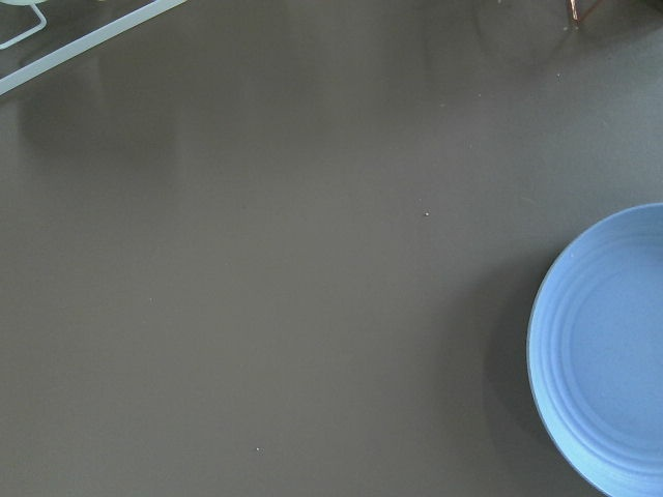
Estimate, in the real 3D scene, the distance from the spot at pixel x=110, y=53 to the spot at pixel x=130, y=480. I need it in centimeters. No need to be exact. around 33 cm
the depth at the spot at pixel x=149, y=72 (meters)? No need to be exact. around 0.38 m
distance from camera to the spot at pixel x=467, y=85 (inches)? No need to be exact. around 15 in
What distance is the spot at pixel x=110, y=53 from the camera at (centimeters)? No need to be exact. around 39 cm
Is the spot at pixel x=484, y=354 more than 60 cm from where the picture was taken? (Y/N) N
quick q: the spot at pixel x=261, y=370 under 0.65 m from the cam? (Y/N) Y
